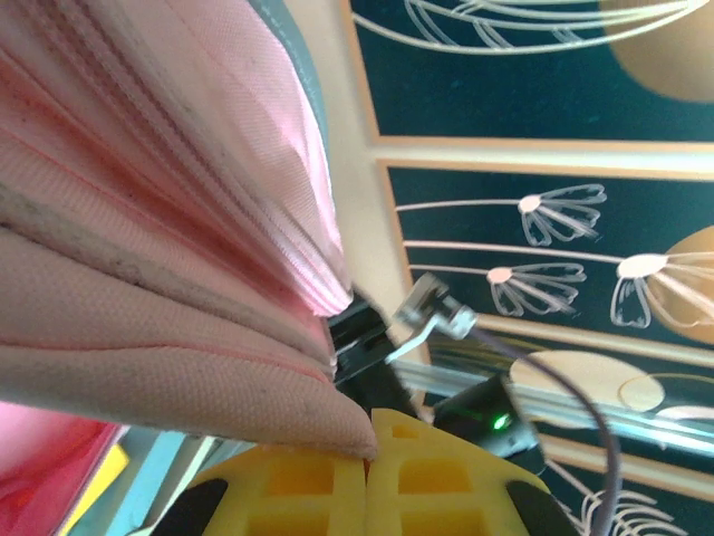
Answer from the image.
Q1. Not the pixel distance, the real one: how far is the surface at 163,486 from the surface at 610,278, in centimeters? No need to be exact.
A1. 55 cm

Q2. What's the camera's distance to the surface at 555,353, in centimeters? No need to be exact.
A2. 75 cm

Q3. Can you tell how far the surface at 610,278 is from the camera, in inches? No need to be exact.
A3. 22 in

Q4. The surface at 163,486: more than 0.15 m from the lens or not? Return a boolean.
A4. True

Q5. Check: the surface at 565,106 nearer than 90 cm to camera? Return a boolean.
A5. True

